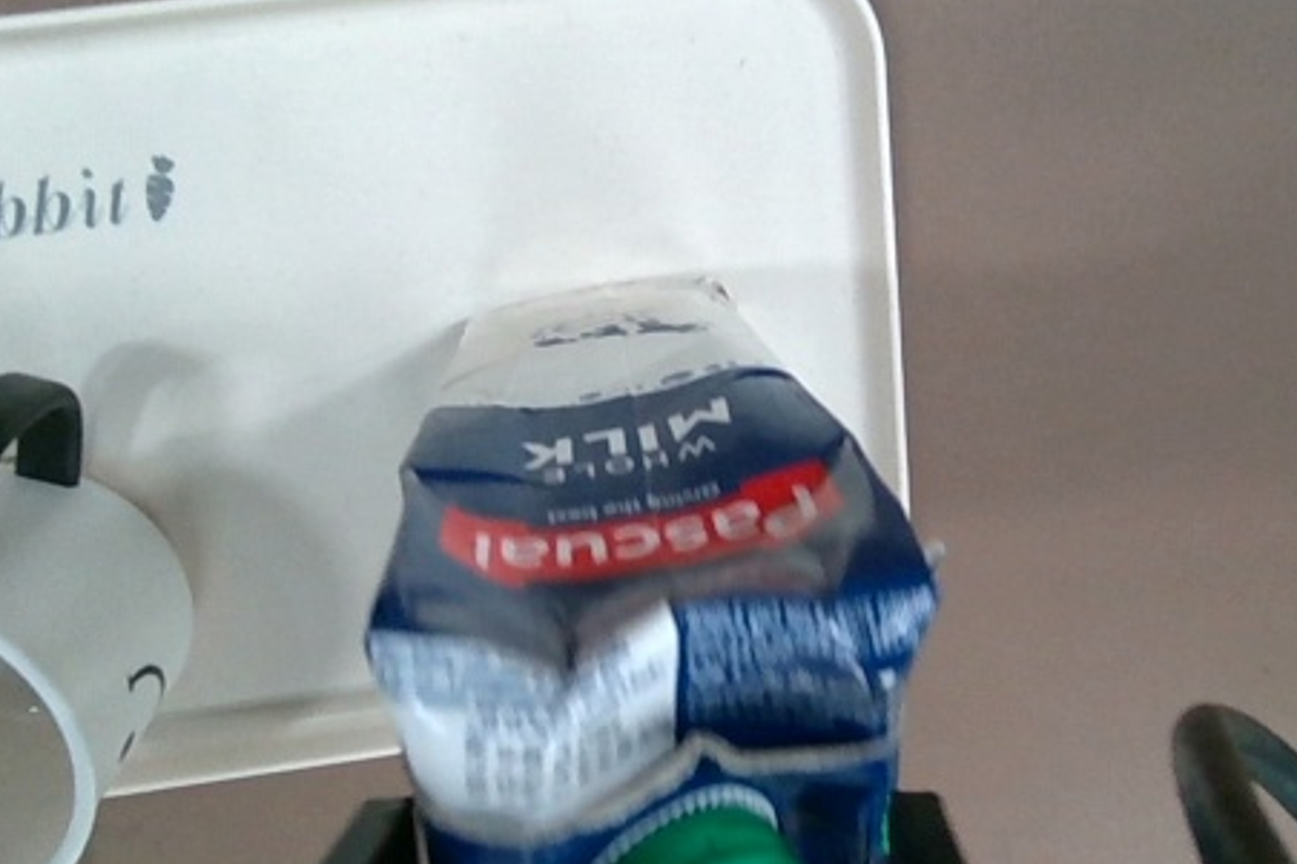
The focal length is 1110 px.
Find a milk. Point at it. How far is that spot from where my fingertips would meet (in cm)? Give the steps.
Where the fingertips would meet: pixel (651, 836), depth ≈ 16.4 cm
Milk: pixel (647, 684), depth ≈ 13.1 cm
Ahead = object depth - fingertip depth = 13.1 - 16.4 = -3.3 cm
Right of the fingertips ≈ 0.2 cm
Down from the fingertips ≈ -3.0 cm
Distance = sqrt(ahead^2 + right^2 + down^2) = sqrt((-3.3)^2 + 0.2^2 + (-3.0)^2) = 4.5 cm
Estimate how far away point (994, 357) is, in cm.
33.5
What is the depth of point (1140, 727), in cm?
38.6
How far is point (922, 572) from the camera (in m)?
0.142
